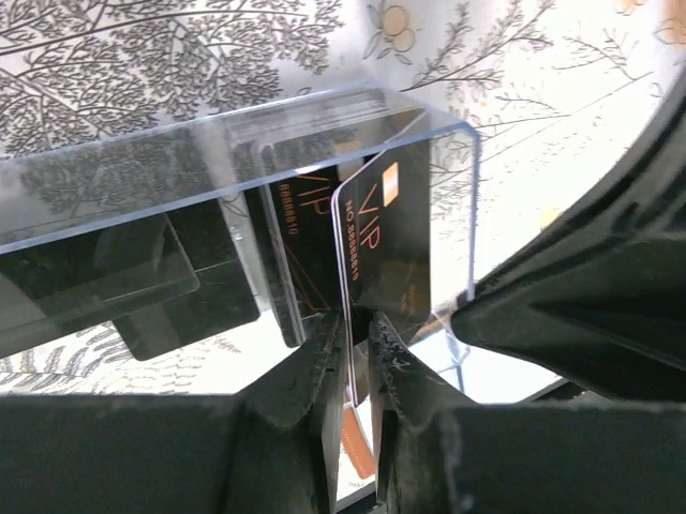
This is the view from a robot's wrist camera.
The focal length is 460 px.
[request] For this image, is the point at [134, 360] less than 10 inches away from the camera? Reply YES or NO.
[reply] YES
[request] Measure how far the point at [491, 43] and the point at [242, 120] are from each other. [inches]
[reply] Roughly 4.0 inches.
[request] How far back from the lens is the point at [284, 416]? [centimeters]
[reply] The depth is 6.6 centimeters.
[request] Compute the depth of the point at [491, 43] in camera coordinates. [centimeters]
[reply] Its depth is about 17.8 centimeters.
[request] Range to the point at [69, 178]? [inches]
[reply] Maybe 5.6 inches.
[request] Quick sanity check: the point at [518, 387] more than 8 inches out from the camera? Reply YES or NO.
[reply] YES
